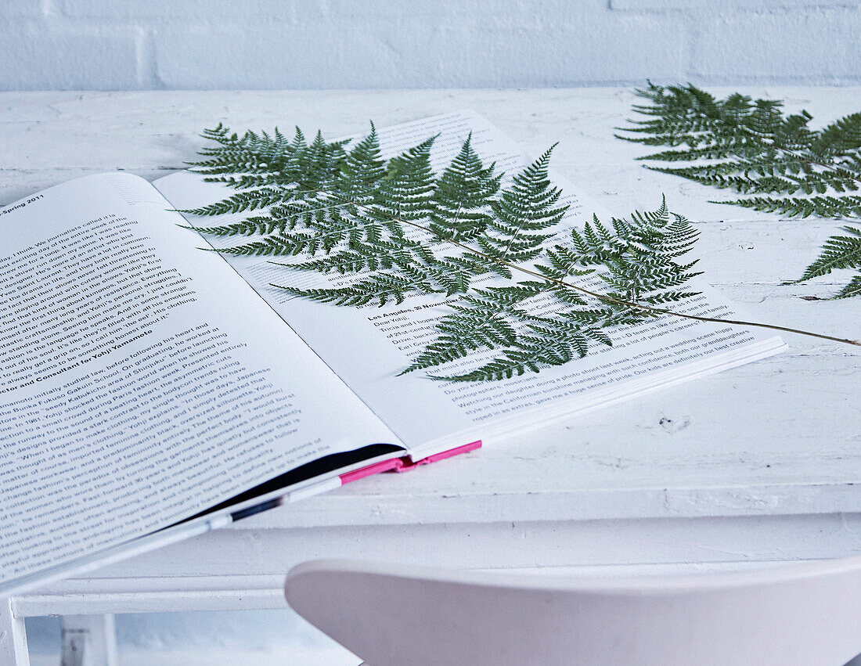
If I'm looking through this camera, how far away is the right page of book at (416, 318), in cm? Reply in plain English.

Along the camera's viewing axis, the right page of book at (416, 318) is 57.7cm out.

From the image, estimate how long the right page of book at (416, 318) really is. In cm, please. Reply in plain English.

The true length of the right page of book at (416, 318), not its pixel size, is 31.0cm.

